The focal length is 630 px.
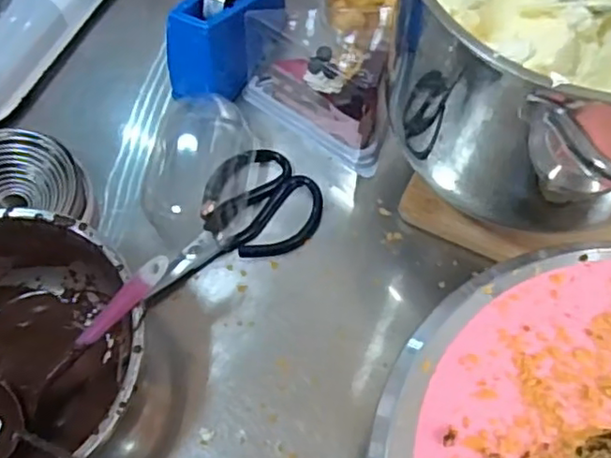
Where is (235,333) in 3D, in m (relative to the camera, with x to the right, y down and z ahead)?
(-0.057, 0.087, 0.504)

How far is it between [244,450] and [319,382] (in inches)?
3.01

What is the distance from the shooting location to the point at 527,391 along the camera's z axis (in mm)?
345

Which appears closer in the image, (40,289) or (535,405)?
(535,405)

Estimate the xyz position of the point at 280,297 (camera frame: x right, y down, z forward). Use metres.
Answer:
(-0.021, 0.058, 0.515)

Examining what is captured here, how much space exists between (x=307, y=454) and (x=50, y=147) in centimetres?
32.6

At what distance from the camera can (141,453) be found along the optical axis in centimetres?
53.4

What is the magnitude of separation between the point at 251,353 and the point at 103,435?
140 mm

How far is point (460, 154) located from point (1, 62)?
430 mm

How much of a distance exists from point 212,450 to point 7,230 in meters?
0.231

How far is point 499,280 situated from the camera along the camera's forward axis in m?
0.382

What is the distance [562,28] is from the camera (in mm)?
443

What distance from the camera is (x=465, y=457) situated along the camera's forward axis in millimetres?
330

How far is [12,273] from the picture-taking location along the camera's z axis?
507mm

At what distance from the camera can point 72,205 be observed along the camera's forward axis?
1.742 ft

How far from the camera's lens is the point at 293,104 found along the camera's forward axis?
579 millimetres

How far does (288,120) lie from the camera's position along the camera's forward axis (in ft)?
1.956

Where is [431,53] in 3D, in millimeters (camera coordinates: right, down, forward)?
(77, -107, 403)

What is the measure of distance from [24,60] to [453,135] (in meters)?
0.419
